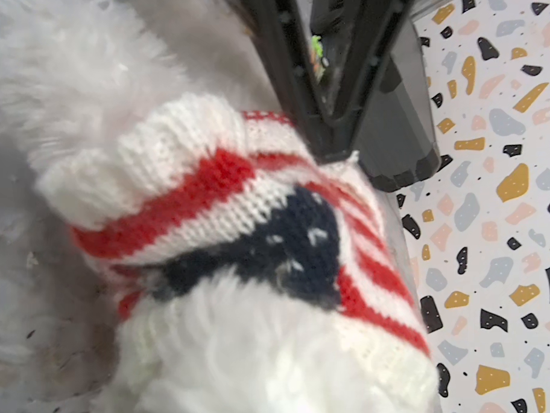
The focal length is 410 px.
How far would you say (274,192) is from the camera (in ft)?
0.307

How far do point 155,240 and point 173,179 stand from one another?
14 millimetres

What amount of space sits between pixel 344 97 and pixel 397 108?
403 mm

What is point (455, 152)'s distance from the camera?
71.7 cm

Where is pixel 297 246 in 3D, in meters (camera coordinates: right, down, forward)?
(0.005, 0.009, 0.090)

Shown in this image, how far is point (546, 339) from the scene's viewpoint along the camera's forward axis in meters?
0.578

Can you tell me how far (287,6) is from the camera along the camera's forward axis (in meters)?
0.111

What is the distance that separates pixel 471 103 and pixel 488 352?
0.402 m

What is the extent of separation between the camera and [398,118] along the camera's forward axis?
0.518 meters

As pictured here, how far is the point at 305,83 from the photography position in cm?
12.6

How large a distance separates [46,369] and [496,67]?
0.778 metres

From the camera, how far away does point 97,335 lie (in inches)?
7.60

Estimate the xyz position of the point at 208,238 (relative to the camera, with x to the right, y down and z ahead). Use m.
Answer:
(-0.015, 0.007, 0.093)

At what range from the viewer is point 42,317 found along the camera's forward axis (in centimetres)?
17.6

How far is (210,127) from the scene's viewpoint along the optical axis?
0.313 ft

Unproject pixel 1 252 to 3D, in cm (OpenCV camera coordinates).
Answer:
(-11.1, 1.8, 17.2)

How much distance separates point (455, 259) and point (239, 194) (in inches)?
26.37
